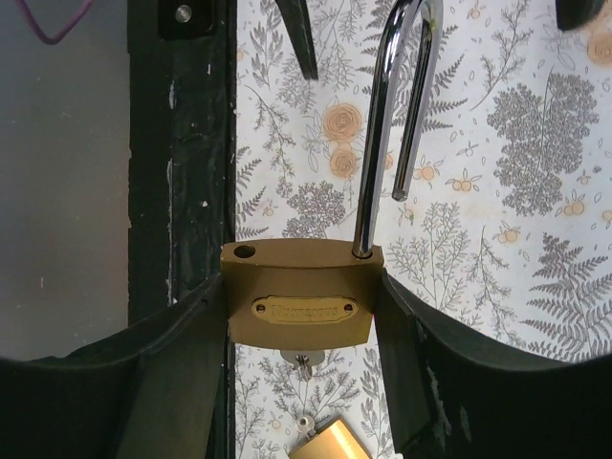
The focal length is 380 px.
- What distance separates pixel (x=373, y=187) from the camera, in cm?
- Pixel (x=373, y=187) sits about 11.9 centimetres away.
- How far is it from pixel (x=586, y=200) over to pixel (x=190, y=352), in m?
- Around 0.367 metres.
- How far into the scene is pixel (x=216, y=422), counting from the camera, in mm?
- I'd say 401 millimetres.
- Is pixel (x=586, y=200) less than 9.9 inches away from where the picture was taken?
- no
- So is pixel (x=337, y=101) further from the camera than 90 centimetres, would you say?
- no
